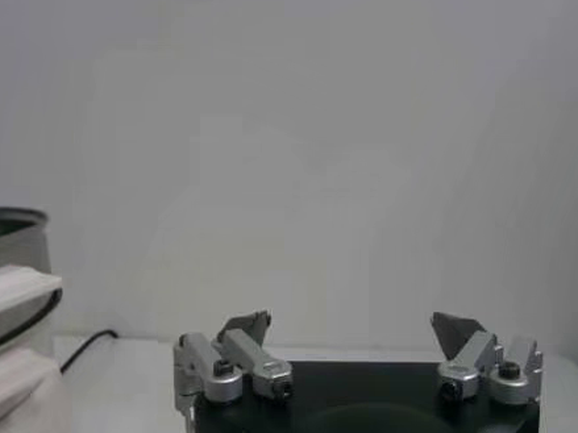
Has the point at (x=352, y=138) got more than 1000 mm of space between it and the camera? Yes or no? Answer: No
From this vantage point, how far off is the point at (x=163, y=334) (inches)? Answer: 25 in
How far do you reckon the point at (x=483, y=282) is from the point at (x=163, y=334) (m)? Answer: 0.45 m
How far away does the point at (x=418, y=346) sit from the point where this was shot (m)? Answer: 0.56 m
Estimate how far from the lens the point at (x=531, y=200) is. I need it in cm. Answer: 49 cm
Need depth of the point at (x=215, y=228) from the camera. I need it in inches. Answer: 23 in
